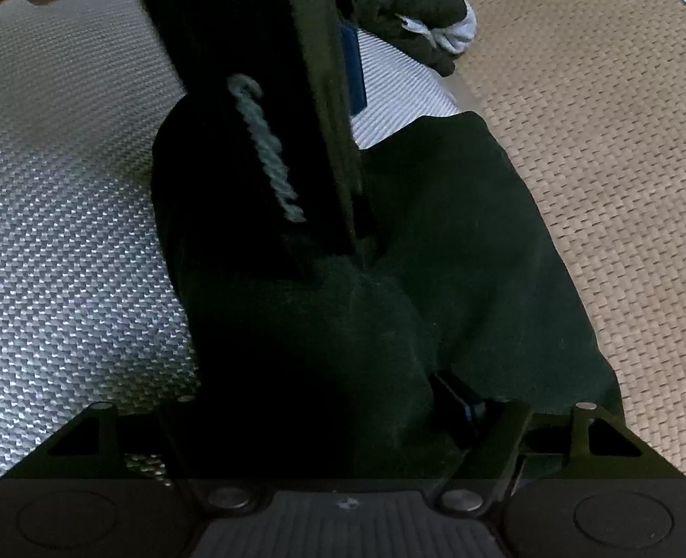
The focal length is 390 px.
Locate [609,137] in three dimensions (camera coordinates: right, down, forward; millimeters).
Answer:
(295, -160, 350)

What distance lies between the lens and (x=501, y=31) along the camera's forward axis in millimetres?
434

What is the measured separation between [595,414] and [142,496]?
9.8 centimetres

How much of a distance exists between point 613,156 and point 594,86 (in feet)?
0.303

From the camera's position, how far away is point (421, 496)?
0.054 meters

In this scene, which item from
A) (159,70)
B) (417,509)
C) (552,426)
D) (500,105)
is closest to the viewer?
(417,509)

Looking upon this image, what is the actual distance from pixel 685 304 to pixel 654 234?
8.0 centimetres

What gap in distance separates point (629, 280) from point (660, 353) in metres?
0.084

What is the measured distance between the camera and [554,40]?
0.388 m

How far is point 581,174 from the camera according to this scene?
37.2 centimetres

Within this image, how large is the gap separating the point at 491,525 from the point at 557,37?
0.544 metres

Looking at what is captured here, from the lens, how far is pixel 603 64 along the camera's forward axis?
348 millimetres

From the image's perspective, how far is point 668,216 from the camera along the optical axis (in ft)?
1.011

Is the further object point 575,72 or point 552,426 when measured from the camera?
point 575,72

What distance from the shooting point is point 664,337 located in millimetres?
306

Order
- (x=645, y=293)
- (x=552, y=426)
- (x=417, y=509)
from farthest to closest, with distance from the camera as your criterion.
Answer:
(x=645, y=293) > (x=552, y=426) > (x=417, y=509)

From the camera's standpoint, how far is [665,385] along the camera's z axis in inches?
11.75

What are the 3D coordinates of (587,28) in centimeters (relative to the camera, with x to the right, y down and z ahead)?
(30.6, -31.8, 35.6)

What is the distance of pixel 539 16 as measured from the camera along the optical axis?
1.306 feet

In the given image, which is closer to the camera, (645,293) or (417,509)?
(417,509)

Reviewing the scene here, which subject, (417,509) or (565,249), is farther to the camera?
(565,249)

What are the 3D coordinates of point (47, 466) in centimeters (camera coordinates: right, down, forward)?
(-5.7, 3.5, 5.4)

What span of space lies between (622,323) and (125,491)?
1.414ft
